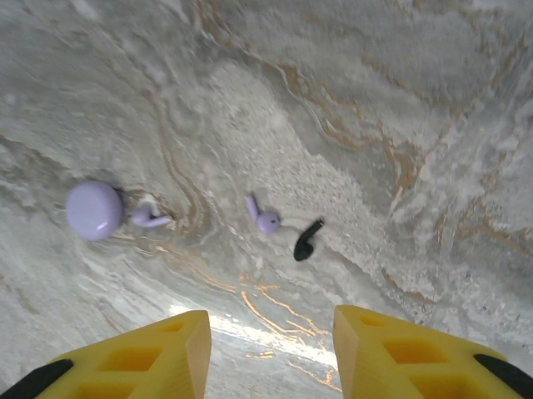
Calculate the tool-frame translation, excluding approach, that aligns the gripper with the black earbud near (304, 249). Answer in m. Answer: right: 0.025 meters, down: 0.056 meters
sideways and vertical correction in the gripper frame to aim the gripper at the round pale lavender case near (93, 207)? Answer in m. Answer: left: 0.140 meters, down: 0.045 meters
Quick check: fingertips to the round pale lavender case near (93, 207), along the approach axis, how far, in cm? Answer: 16.4 centimeters
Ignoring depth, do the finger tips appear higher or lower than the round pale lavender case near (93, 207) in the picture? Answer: lower
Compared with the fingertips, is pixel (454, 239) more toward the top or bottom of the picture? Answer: top
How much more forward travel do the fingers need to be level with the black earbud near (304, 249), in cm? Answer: 12.1 centimeters
